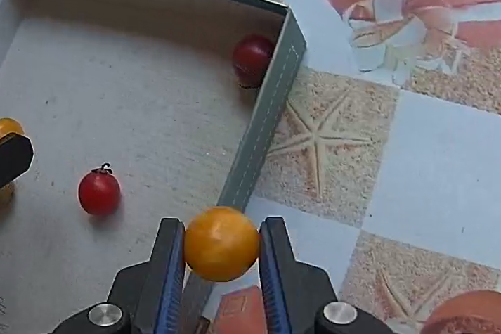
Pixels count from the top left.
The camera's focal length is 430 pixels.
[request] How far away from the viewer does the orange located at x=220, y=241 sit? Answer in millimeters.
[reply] Around 107 millimeters
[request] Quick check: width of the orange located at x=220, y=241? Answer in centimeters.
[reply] Around 2.0 centimeters
